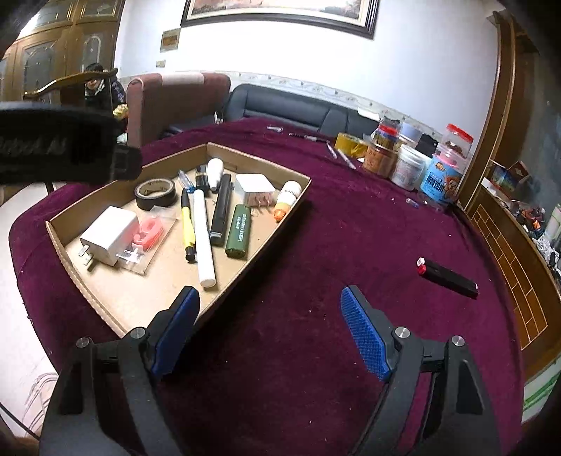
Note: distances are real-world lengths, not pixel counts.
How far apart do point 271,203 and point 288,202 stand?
3.2 centimetres

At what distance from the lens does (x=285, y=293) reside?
19.2cm

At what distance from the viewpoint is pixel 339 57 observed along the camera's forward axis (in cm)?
122.4

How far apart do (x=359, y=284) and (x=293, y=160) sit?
0.32 metres

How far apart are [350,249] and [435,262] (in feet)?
0.56

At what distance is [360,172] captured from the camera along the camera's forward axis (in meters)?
0.48

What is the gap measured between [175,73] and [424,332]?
1.69m

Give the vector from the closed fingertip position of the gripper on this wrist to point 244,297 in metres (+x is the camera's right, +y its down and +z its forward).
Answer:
(-0.022, 0.022, 0.052)

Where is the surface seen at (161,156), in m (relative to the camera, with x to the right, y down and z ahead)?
(-0.207, -0.142, 0.363)

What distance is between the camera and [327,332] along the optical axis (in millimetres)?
167

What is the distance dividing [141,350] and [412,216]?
0.47m

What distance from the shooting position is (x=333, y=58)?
1.24 metres

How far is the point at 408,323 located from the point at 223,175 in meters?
0.31

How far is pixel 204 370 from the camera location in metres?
0.12

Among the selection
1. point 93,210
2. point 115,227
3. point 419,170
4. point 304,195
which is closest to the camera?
point 115,227

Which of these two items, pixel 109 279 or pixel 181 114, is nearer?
pixel 109 279

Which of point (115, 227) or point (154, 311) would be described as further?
point (115, 227)

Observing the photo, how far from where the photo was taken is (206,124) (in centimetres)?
137.3

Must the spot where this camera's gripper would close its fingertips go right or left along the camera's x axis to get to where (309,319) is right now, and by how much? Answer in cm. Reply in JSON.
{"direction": "right", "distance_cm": 3.4}

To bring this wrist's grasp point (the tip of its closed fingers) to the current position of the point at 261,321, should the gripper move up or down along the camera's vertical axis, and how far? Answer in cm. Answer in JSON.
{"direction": "down", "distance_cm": 3.8}

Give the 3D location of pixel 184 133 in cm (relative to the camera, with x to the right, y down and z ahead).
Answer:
(-21.1, -24.3, 47.5)

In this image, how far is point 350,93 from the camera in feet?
4.48

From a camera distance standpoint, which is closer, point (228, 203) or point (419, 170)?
point (228, 203)

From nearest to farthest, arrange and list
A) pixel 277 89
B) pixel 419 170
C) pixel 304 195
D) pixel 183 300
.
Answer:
1. pixel 183 300
2. pixel 304 195
3. pixel 419 170
4. pixel 277 89

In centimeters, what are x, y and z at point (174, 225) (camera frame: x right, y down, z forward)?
(-10.7, -0.5, 22.8)

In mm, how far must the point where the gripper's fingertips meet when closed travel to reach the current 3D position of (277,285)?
71

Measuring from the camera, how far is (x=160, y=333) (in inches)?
2.77
